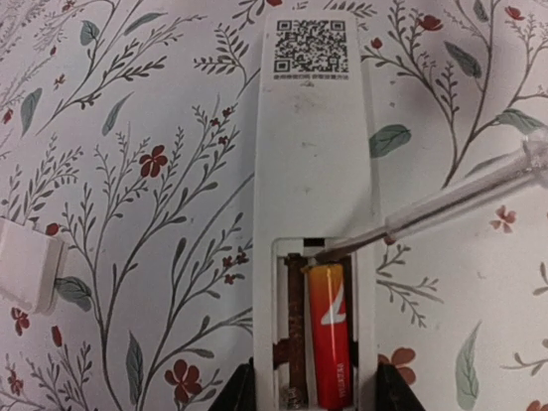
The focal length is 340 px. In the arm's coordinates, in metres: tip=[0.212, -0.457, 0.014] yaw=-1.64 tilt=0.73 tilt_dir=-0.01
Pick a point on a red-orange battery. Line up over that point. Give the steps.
Red-orange battery: at (330, 329)
Where the gripper would land: (316, 379)
Gap right in the picture ≈ 0.005 m
Gap up in the picture ≈ 0.017 m
Picture right, in the arm's axes = (cos(yaw), sin(yaw)) = (cos(-1.64), sin(-1.64)) = (-0.069, -0.998)
Picture up, in the arm's axes = (-sin(yaw), cos(yaw)) = (0.998, -0.069)
Move = gap right × picture right + gap up × picture up = 0.005 × (-0.069, -0.998) + 0.017 × (0.998, -0.069) = (0.017, -0.006) m
Target = tip + move = (0.212, -0.457) + (0.017, -0.006) = (0.229, -0.463) m
Distance to move = √(0.017² + (-0.006)²) = 0.018 m
Already lined up (within 0.02 m)? 0.018 < 0.02, so yes
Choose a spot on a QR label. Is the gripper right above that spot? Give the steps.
QR label: at (312, 51)
Where the gripper would land: (316, 379)
Gap right in the picture ≈ 0.001 m
Gap up in the picture ≈ 0.106 m
Picture right, in the arm's axes = (cos(yaw), sin(yaw)) = (cos(-1.64), sin(-1.64)) = (-0.069, -0.998)
Picture up, in the arm's axes = (-sin(yaw), cos(yaw)) = (0.998, -0.069)
Move = gap right × picture right + gap up × picture up = 0.001 × (-0.069, -0.998) + 0.106 × (0.998, -0.069) = (0.106, -0.008) m
Target = tip + move = (0.212, -0.457) + (0.106, -0.008) = (0.318, -0.465) m
Distance to move = √(0.106² + (-0.008)²) = 0.106 m
Lined up (within 0.02 m)? 0.106 ≥ 0.02, so no
